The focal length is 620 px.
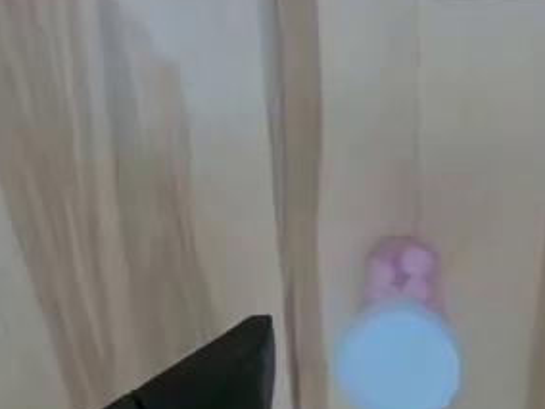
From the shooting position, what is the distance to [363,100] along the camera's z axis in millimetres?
176

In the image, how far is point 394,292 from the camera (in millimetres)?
182

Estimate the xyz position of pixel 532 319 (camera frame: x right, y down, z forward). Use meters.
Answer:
(0.080, 0.035, 0.180)

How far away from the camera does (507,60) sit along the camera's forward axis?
6.51 inches

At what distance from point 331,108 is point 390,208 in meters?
0.034

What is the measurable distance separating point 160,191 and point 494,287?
105 mm

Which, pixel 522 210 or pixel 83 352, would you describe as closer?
pixel 522 210

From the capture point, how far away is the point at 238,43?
180 millimetres

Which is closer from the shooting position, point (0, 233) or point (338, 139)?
point (338, 139)

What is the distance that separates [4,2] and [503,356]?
181 millimetres

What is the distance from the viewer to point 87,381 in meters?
0.215

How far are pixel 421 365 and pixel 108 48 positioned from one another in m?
0.126

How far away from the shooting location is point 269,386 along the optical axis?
10.0cm

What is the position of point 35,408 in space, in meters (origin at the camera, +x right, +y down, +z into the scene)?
(-0.080, 0.070, 0.222)

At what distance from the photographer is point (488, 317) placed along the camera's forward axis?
0.183 metres

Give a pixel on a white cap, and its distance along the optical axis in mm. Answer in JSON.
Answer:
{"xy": [396, 354], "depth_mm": 125}

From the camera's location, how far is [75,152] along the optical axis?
0.197m
